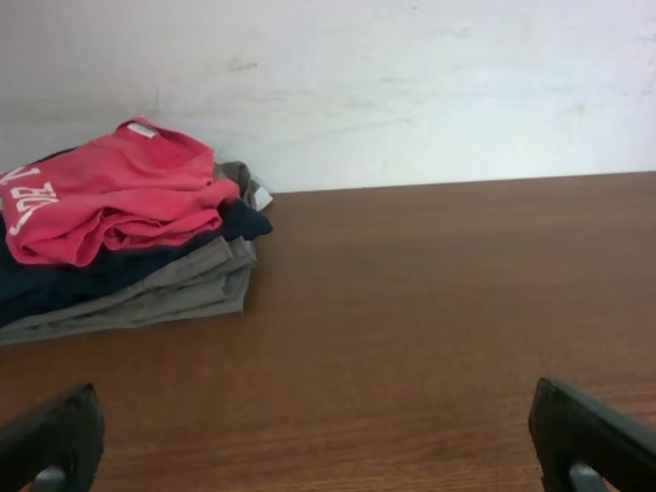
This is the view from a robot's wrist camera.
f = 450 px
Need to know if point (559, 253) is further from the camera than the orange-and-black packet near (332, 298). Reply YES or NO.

There isn't an orange-and-black packet in this view.

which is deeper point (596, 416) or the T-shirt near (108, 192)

For point (596, 416) versus the T-shirt near (108, 192), the deeper object is the T-shirt near (108, 192).

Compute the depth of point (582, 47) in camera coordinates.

The image puts point (582, 47) at a depth of 56.4 cm.

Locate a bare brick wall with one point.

I can't answer that: there isn't a bare brick wall in the photo.

